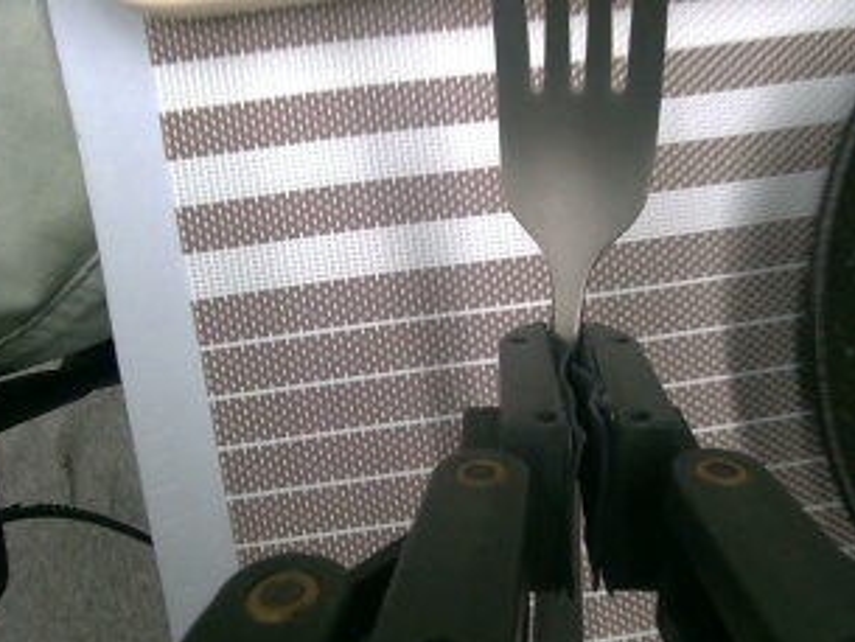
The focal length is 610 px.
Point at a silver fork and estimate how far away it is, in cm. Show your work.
Location: (578, 135)
Edges: (503, 176), (648, 176)
Size in pixels = 648 − 503 = 145 px
True size ≈ 2.3 cm
Distance from the camera = focal length × true size ÷ size in pixels = 610 × 2.3 ÷ 145 = 9.7 cm
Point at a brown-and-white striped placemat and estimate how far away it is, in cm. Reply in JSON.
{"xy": [363, 262], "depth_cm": 15.0}
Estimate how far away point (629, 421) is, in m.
0.076
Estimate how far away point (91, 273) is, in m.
0.250
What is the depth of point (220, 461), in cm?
15.2
